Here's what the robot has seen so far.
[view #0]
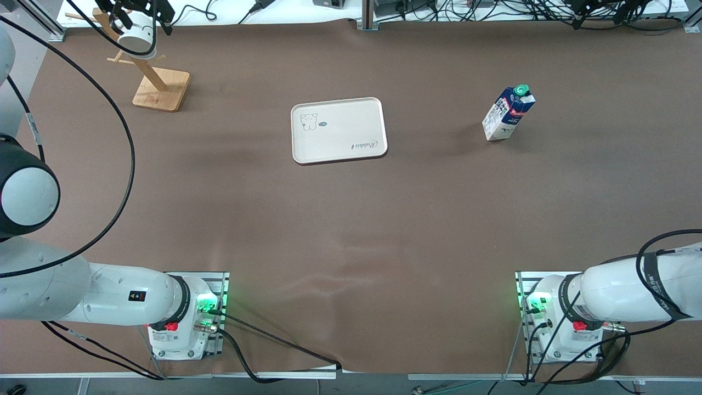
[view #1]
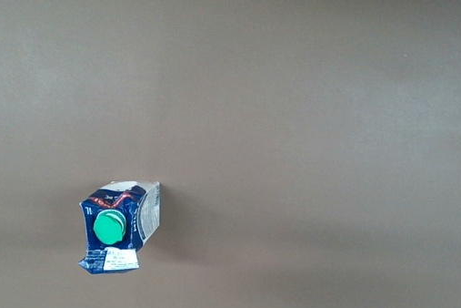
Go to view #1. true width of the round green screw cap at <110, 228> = 1.3 inches.
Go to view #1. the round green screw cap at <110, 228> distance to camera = 13.8 inches.
